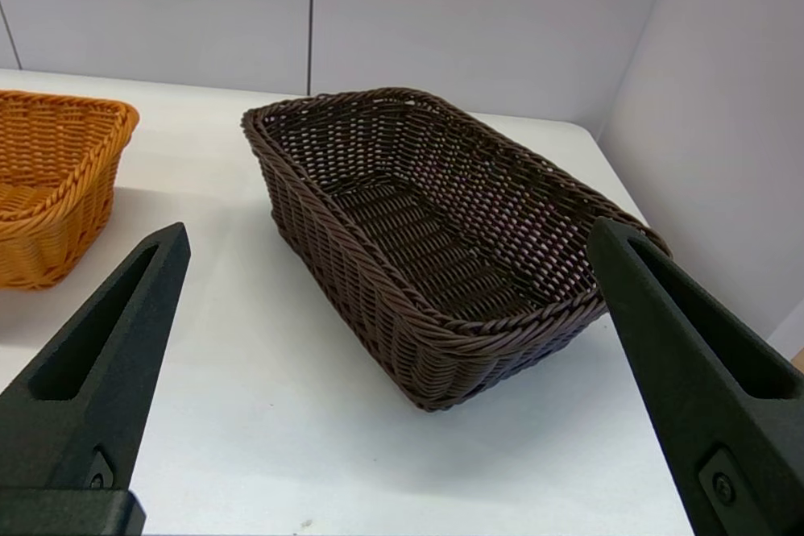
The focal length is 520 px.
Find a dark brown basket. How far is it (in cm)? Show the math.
Position in the image: (434, 232)
Endpoints: (326, 295), (512, 140)
Apparent size = sqrt((512 - 326)^2 + (295 - 140)^2) = 242 px
Actual size ≈ 19.4 cm
Distance = focal length * actual size / apparent size = 520 * 19.4 / 242 = 41.7 cm
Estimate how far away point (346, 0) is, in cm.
60.2
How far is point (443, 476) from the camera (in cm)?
29.1
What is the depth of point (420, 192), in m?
0.495
